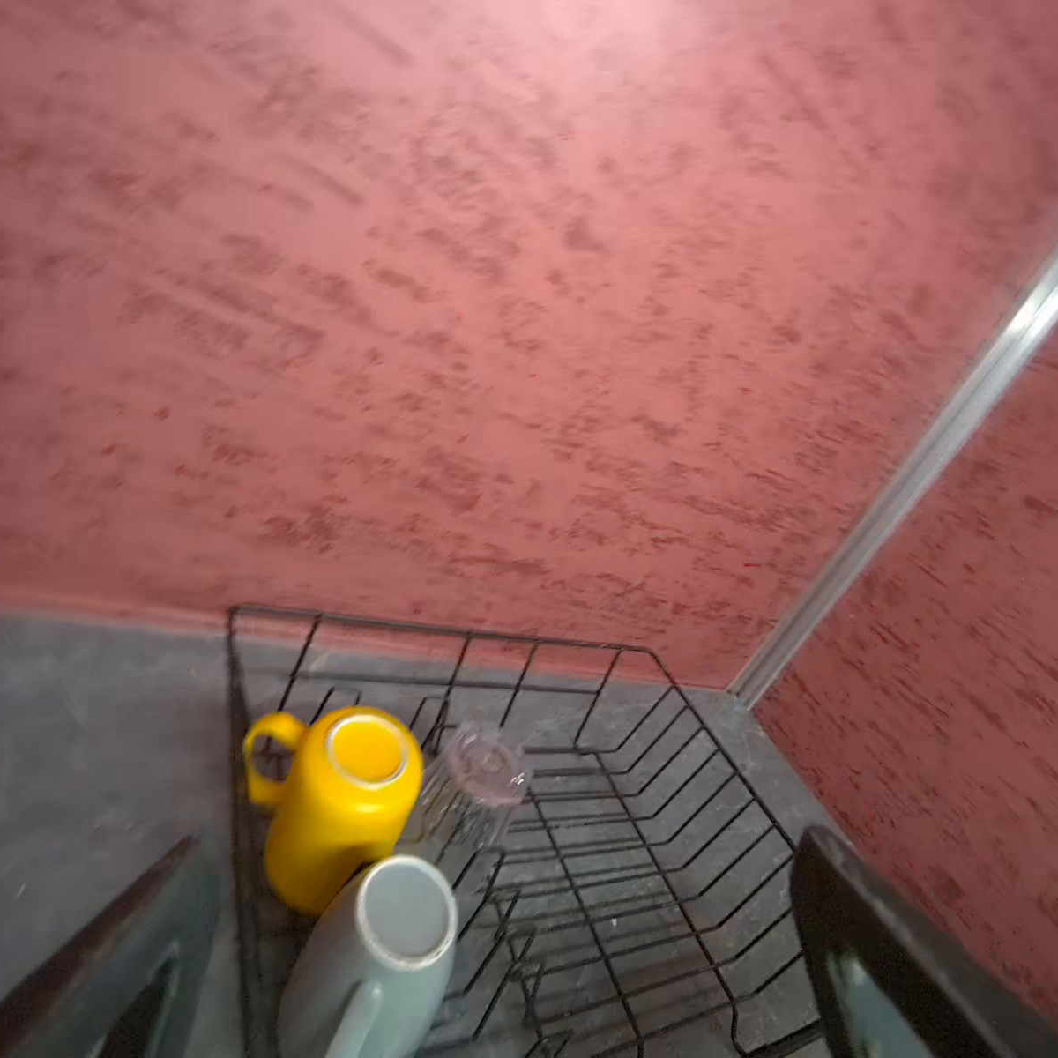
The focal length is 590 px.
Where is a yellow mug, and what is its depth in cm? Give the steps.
Location: (344, 799)
Edge pixels: (274, 816), (415, 799)
Span in the image = sqrt((415 - 274)^2 + (816 - 799)^2) = 142 px
Actual span ≈ 8.7 cm
Distance from the camera = focal length * actual span / span in the image = 590 * 8.7 / 142 = 36.1 cm
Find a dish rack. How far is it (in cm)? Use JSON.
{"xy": [626, 916], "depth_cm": 51.8}
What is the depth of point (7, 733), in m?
0.401
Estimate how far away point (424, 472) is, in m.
0.570
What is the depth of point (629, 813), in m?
0.624
